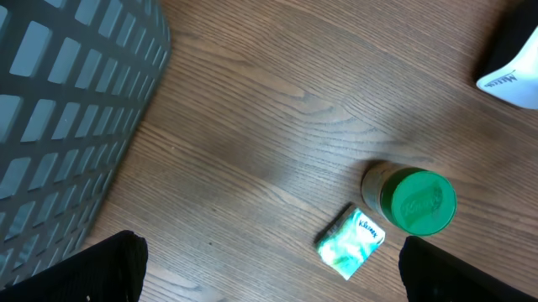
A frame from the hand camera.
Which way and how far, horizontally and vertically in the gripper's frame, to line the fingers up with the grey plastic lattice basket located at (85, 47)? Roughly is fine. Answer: Move the gripper 4 inches left and 2 inches up.
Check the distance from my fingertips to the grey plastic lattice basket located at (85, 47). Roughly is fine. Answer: My estimate: 6 inches.
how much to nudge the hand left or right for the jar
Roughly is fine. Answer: Maybe 5 inches right.
